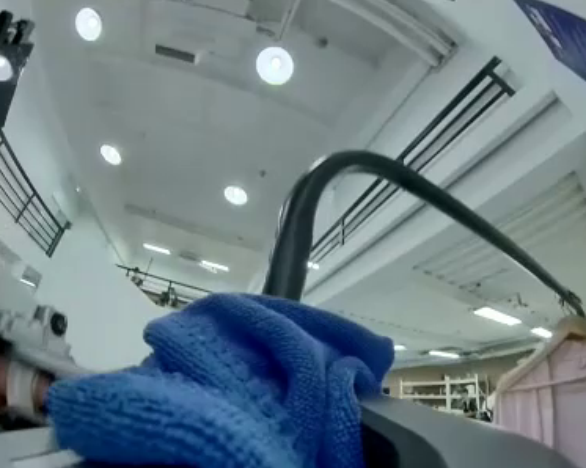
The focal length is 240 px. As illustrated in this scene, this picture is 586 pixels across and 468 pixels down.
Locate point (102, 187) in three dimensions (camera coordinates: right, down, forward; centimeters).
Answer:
(-491.7, -133.5, 532.8)

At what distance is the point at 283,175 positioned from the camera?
4.837 meters

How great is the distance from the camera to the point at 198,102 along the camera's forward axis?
3750 mm

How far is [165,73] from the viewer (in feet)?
10.938

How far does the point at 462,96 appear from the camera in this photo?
1.785 metres

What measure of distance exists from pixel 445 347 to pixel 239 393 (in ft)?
19.328

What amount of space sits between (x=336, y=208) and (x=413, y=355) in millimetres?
3506

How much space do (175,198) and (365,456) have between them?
6309mm

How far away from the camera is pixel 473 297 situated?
8.251 ft

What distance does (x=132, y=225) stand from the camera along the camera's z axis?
6498 millimetres

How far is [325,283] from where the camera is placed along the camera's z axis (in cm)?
312.2

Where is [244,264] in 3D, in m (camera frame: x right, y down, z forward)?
(-1.627, 0.998, 7.765)

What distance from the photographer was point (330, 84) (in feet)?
11.408

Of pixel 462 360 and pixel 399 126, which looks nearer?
pixel 399 126

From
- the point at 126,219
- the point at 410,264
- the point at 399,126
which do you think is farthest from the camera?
the point at 126,219

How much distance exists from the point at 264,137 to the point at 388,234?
312.0 centimetres

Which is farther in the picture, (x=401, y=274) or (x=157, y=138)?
(x=157, y=138)

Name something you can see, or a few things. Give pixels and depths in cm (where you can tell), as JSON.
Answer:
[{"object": "cloth", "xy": [238, 399]}, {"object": "pole", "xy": [297, 225], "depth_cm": 15.5}]
